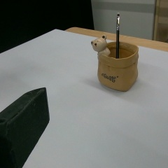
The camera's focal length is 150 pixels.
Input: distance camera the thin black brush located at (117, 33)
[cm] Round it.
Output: ~30 centimeters
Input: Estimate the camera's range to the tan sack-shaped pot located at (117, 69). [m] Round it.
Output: ~0.27 meters
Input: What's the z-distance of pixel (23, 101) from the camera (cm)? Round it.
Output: ~8 centimeters
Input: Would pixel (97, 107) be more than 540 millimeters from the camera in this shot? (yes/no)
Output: no
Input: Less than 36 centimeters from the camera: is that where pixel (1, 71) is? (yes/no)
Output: no
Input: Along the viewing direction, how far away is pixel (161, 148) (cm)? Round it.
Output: ~20 centimeters
